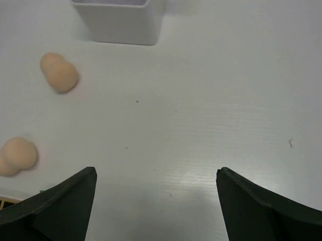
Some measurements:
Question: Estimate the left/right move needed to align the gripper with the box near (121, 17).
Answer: 4.0 cm left to line up with the box near (121, 17).

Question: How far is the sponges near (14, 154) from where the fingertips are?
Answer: It's 20.2 cm.

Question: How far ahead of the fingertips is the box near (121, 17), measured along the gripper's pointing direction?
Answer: 20.3 cm or so.

